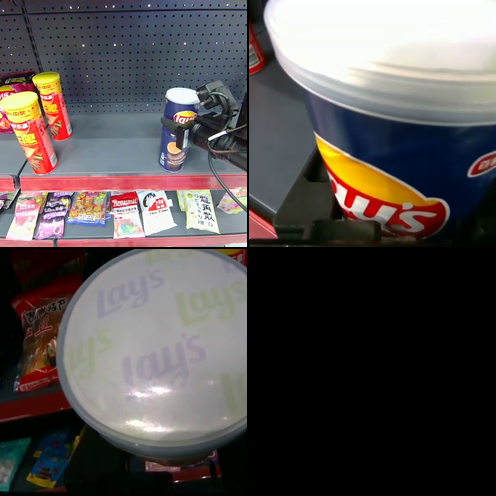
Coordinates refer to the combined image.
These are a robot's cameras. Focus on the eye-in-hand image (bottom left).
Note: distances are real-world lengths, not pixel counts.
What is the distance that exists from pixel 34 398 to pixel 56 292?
254mm

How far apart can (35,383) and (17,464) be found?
58.6 centimetres

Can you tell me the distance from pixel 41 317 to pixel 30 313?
4.1 cm

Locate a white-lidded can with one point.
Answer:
(169,352)

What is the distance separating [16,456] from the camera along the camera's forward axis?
37.57 inches

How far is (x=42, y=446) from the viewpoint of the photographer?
3.068 feet

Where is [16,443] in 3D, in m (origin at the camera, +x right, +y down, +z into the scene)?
(-0.443, 0.300, 0.994)

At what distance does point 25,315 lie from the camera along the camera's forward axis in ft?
1.877

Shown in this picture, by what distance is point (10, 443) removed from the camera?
1003 mm

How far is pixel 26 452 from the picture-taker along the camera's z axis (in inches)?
37.86

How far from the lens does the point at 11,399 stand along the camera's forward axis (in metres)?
0.508

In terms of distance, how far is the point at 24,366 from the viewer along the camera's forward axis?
53.0 centimetres

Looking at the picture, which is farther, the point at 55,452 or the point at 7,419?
the point at 55,452

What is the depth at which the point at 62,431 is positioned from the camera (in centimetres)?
94.6

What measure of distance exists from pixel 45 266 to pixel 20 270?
7.1cm

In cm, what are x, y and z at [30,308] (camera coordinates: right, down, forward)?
(-21.9, -15.3, 56.7)
